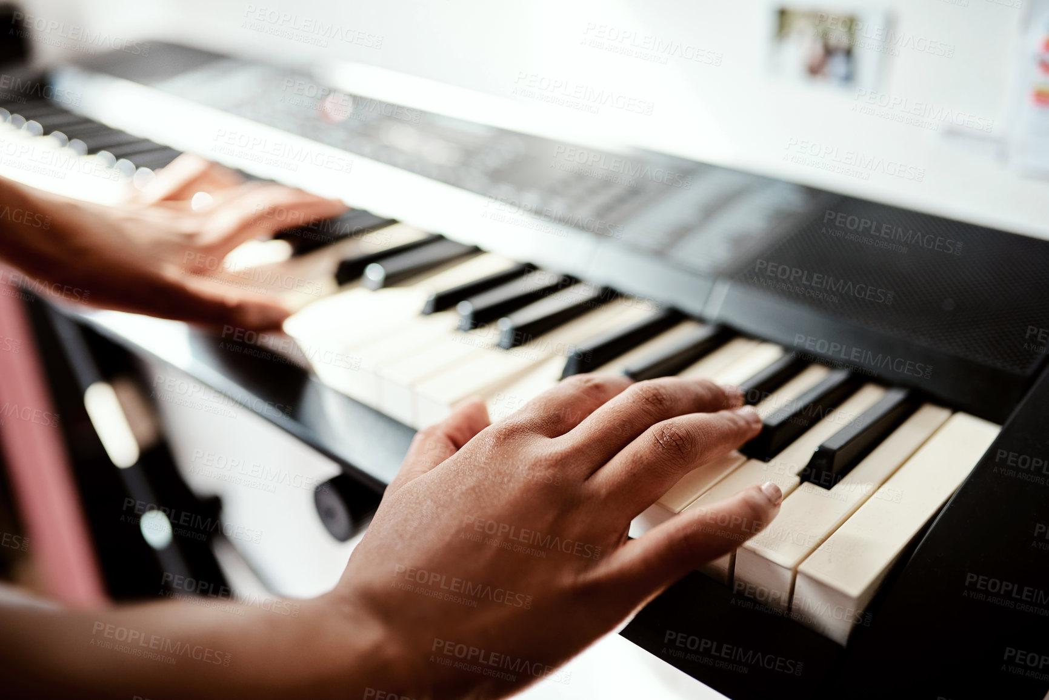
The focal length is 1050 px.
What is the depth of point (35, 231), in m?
0.644
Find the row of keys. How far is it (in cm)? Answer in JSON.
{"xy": [565, 328], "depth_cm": 55.1}
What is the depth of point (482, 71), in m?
0.783
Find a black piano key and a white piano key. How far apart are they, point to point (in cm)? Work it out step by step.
Black piano key: at (618, 342), depth ≈ 52.4 cm
White piano key: at (885, 529), depth ≈ 41.2 cm
Offset in the image plane ≈ 12.1 cm
Depth offset = 52.4 − 41.2 = 11.2 cm
Total distance = √(offset in the image plane² + depth offset²) = √(12.1² + 11.2²) = 16.5 cm
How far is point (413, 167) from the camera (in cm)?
66.4
